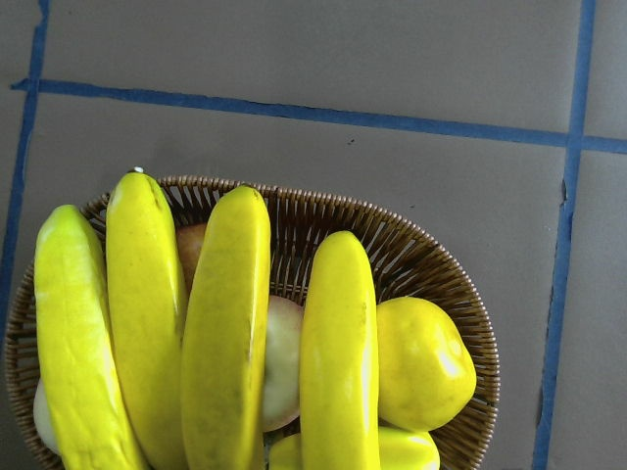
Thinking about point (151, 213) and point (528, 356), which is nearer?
point (151, 213)

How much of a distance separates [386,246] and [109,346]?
6.87 inches

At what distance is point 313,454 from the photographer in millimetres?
214

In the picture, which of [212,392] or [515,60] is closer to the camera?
[212,392]

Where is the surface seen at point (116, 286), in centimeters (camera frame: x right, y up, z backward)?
(-10.3, -2.7, -23.4)

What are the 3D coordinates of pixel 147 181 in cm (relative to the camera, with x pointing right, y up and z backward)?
(-9.5, 3.0, -25.8)

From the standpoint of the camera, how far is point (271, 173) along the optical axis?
1.087ft

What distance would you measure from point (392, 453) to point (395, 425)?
0.049ft

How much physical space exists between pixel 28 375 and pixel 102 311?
0.115 m

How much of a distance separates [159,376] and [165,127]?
187 mm

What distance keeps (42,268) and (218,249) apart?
93 mm

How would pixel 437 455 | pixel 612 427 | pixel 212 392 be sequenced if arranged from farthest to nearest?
pixel 612 427
pixel 437 455
pixel 212 392

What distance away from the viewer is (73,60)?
339mm

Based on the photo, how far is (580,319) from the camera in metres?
0.322

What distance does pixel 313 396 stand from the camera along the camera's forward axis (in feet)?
0.721

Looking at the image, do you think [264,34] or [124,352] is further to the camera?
[264,34]

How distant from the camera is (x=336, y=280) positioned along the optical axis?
25.5 cm

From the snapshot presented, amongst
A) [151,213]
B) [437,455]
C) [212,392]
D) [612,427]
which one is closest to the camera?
[212,392]

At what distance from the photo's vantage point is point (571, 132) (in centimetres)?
32.4

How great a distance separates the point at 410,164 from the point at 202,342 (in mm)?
193

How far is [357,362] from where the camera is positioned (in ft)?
0.741

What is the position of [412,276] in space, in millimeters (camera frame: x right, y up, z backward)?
(66, -29, -307)

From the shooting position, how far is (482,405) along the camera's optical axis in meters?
0.283
